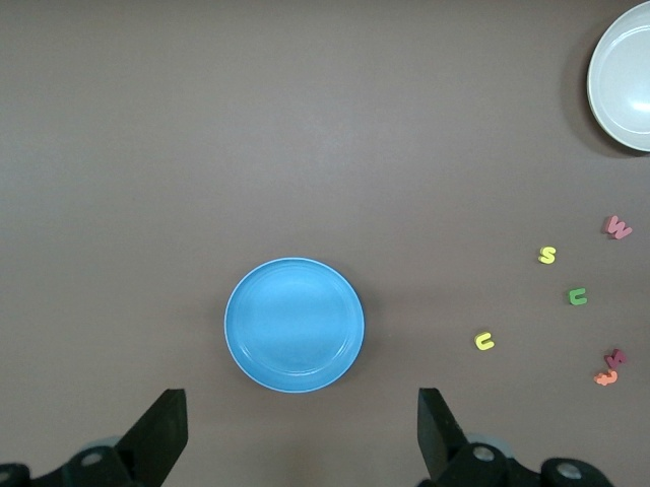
How far are the fingers' ends from the blue plate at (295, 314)?
A: 0.72 metres B: 0.41 metres C: 2.16 metres D: 1.24 metres
-> B
